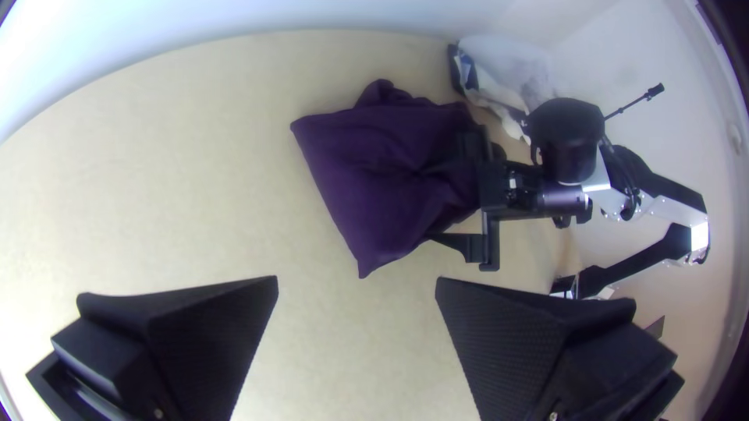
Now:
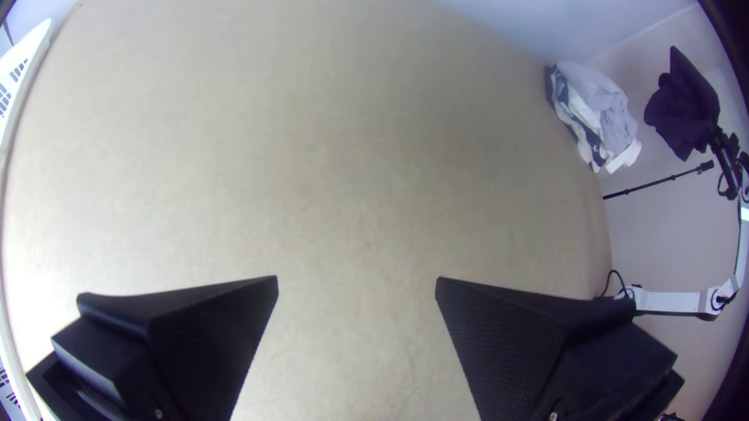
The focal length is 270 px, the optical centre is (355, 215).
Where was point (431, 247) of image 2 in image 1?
[321, 356]
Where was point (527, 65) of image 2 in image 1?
[422, 56]
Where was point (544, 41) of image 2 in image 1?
[443, 14]
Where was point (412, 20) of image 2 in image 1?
[256, 78]
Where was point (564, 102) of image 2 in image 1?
[474, 88]
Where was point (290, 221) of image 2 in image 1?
hidden
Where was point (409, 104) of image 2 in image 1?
[259, 211]
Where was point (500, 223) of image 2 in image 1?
[402, 291]
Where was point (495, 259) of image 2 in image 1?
[403, 330]
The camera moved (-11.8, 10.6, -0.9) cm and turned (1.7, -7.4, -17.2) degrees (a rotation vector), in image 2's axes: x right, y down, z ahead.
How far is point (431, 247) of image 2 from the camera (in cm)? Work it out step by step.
Match in image 1: (321, 356)
Lens distortion: too large to triangulate
Estimated depth ~ 25.2 cm
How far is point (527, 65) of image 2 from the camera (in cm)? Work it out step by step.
Match in image 1: (422, 56)
Lens distortion: too large to triangulate
Estimated depth ~ 47.7 cm
